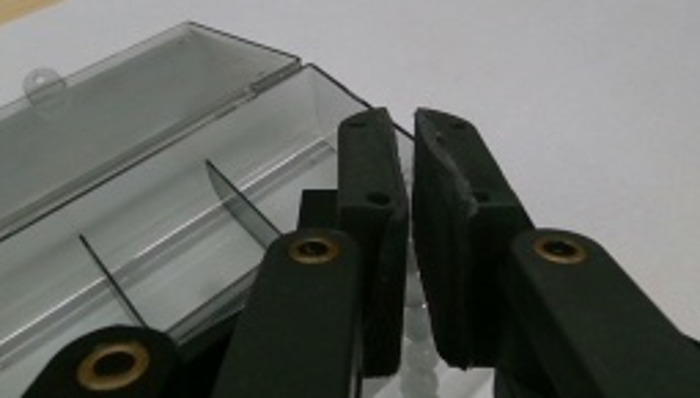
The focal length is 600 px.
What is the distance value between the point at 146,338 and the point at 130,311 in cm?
17.5

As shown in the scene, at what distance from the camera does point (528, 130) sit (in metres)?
0.299

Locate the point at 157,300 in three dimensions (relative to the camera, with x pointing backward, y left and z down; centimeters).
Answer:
(-24.3, 7.7, 4.0)

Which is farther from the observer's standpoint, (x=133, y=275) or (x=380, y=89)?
(x=380, y=89)

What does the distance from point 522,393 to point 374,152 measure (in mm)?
43

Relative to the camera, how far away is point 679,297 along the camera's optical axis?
23.9 centimetres

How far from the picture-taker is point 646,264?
249 mm

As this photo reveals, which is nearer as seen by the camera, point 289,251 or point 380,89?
point 289,251

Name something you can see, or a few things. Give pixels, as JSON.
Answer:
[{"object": "open clear compartment box", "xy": [119, 223]}]

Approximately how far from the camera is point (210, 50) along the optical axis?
0.336 m

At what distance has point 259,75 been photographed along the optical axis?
282 millimetres

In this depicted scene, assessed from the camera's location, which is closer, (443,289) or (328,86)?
(443,289)

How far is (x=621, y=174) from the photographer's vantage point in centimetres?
28.0

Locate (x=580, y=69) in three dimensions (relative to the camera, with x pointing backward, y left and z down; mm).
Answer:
(-328, -129, -73)

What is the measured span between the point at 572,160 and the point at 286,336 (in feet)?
0.834

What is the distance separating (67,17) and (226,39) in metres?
0.123

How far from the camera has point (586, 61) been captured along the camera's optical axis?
1.089ft

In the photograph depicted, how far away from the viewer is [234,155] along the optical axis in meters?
0.278
